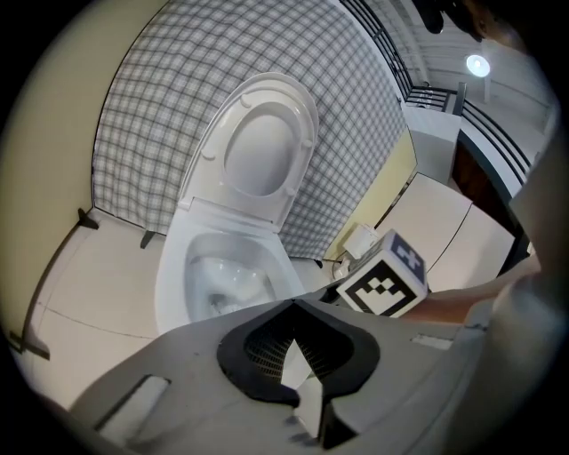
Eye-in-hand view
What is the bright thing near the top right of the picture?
It is a round white light that is switched on.

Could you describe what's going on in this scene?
A gripper is held in front of a white toilet with its lid raised, standing on a pale tiled floor. Behind it is a partition covered in a grey and white checked pattern, with a yellowish wall to the left. A cube with a black and white square marker sits near the gripper, and a lit lamp shines at the upper right.

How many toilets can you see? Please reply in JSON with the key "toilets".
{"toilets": 1}

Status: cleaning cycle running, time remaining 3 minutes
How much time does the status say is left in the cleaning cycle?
The status says 3 minutes remain.

How far is the bowl at [183, 267] from where the picture was taken (centimetres)?
21.6cm

Distance of the spot at [330, 295] from the lens (centimetres)?
20.7cm

Estimate the true distance between the spot at [380, 244] and the bowl at [183, 267]. Give it in centimetres.
31.7cm

